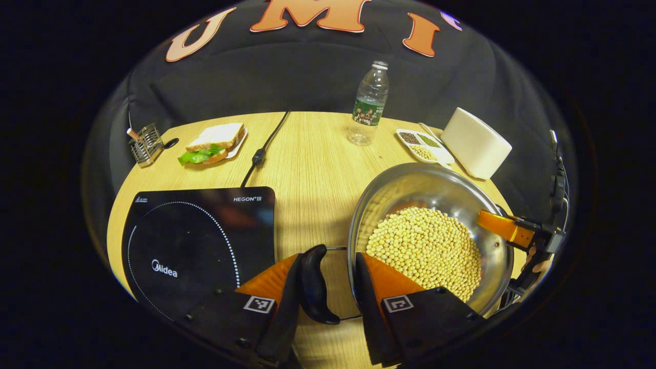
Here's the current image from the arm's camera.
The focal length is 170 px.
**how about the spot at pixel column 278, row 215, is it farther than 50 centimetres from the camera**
No.

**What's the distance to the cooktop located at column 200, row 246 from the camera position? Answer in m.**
0.125

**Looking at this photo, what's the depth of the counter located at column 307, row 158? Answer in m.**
0.320

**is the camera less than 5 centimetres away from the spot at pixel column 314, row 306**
No.

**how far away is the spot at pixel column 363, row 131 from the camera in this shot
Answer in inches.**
13.9

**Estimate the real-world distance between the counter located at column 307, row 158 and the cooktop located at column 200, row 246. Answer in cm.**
25.7

